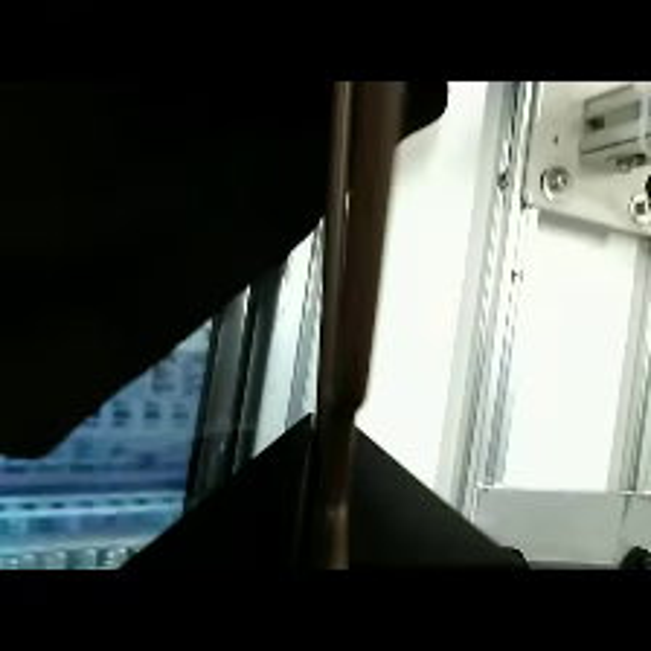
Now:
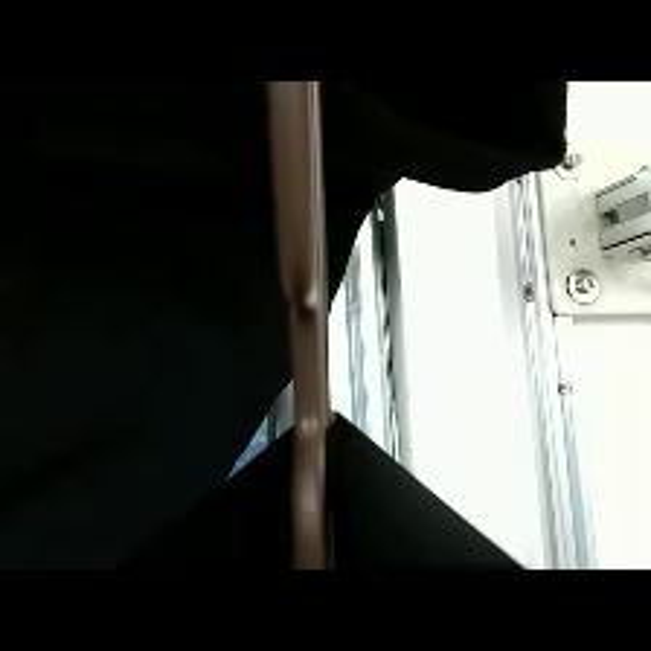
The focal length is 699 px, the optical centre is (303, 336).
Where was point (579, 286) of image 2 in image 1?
[552, 182]
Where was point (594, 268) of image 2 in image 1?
[569, 169]
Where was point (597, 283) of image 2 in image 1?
[569, 183]
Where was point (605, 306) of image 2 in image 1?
[572, 208]
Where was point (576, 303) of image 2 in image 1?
[546, 198]
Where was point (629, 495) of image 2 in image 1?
[546, 389]
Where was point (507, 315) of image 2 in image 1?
[479, 196]
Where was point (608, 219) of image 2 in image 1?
[591, 126]
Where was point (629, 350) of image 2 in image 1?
[577, 258]
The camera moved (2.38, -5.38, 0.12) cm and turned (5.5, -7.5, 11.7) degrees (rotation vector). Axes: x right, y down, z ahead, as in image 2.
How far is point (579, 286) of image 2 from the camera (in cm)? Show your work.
In image 1: (552, 182)
Lens distortion: small
With the camera's turn undone = (552, 182) rotated by (-5.5, 7.5, -11.7) degrees = (622, 186)
Parallax in y = 186 - 286 = -100 px
Pixels from centre = 186 - 336 = -150 px
Depth = (focal length * move down - pixels from centre * move ahead) / parallax = (699 * (-5.38) - (-150) * 0.12) / (-100) = (-3760.62 - (-18)) / (-100) = -3742.62 / (-100) = 37.4 cm
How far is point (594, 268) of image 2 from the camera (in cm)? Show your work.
In image 1: (569, 169)
Lens distortion: small
With the camera's turn undone = (569, 169) rotated by (-5.5, 7.5, -11.7) degrees = (637, 169)
Parallax in y = 169 - 268 = -99 px
Pixels from centre = 169 - 336 = -167 px
Depth = (focal length * move down - pixels from centre * move ahead) / parallax = (699 * (-5.38) - (-167) * 0.12) / (-99) = (-3760.62 - (-20.04)) / (-99) = -3740.58 / (-99) = 37.8 cm
